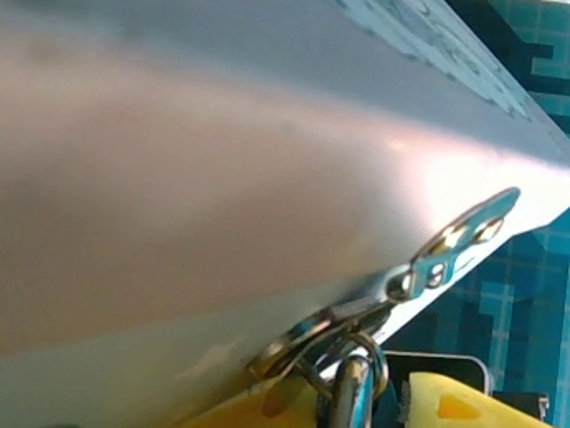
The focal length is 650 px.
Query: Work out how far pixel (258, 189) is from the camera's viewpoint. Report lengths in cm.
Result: 6.0 cm
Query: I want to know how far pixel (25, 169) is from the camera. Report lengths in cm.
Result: 4.6 cm
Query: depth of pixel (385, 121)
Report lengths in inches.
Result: 2.6 in
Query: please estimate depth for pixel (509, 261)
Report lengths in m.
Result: 0.658 m
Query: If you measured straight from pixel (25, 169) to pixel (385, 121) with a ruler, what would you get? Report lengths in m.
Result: 0.035 m
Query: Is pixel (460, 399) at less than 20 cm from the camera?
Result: Yep
